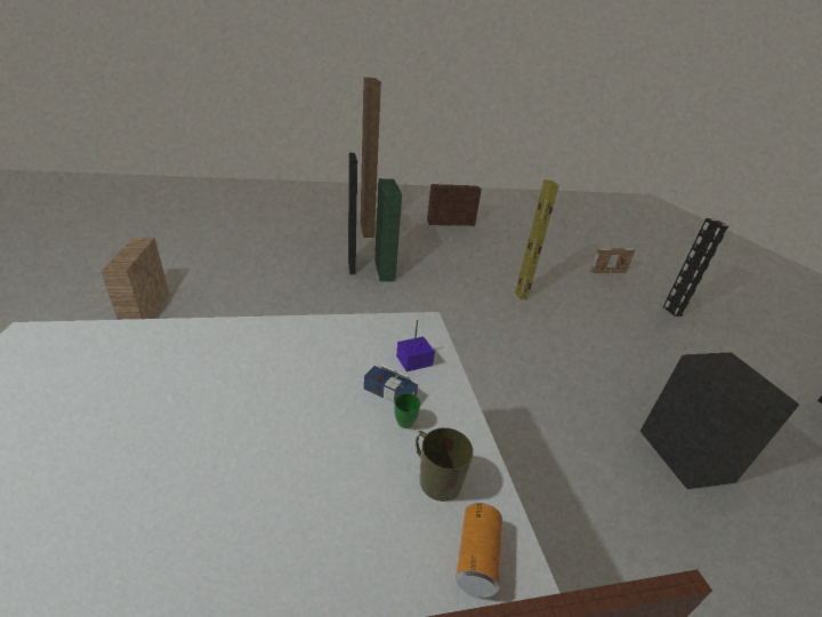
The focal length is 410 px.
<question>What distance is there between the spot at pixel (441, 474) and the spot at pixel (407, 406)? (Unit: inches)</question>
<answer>9.1in</answer>
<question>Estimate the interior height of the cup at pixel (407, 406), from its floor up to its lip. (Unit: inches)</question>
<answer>2.3in</answer>
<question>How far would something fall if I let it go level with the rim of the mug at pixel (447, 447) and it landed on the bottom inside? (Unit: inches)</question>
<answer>3.8in</answer>
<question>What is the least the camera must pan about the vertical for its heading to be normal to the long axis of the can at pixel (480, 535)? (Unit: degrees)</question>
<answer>77 degrees</answer>
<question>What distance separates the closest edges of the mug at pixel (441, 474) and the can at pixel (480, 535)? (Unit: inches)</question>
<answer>1.6in</answer>
